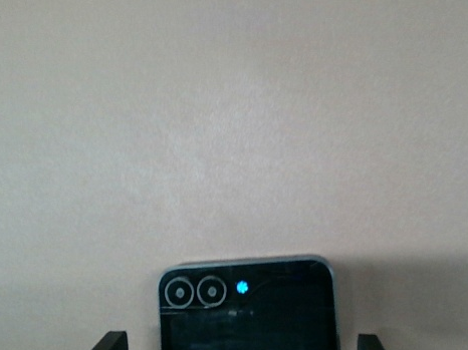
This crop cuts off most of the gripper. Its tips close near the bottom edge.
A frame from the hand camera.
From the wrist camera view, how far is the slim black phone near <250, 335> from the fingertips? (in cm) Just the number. 0.6
